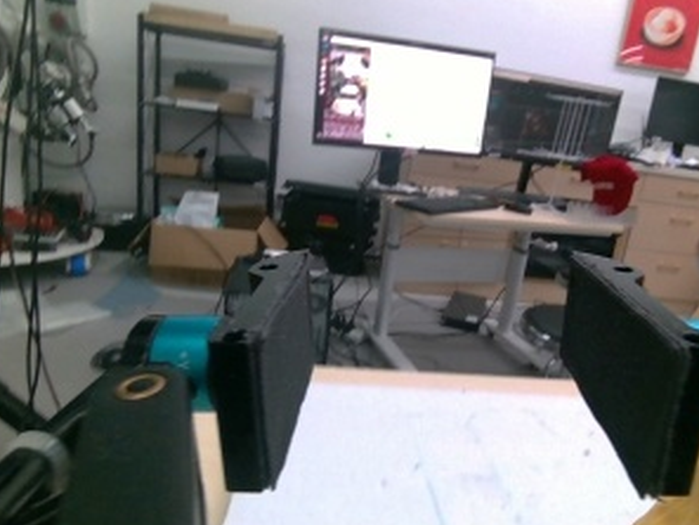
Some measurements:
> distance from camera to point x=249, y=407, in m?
0.074 metres
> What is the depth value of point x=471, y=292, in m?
2.781 metres
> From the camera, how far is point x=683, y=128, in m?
3.044 metres
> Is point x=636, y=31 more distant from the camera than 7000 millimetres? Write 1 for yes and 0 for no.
0
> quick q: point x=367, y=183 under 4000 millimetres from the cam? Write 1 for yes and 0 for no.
1
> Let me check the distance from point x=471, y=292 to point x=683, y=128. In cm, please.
176.0 centimetres
